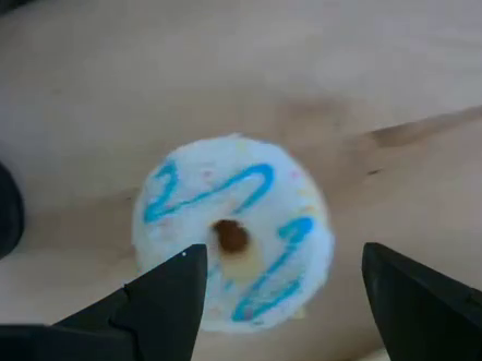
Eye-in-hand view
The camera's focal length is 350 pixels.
Prompt: Estimate the camera's range to the tiny cream donut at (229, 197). Round it.
Response: 13 centimeters.

Prompt: The tiny cream donut sideways from the fingers: how far? Round it.
Response: Left 2 centimeters.

